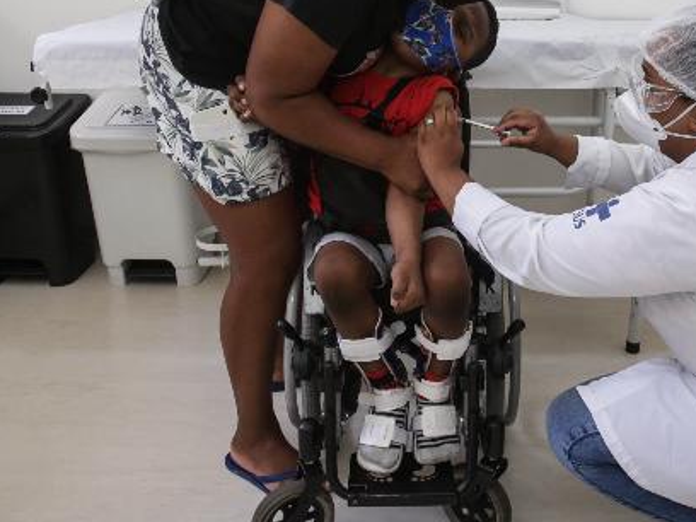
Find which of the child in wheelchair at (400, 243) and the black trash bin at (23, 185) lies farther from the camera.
The black trash bin is the farther one.
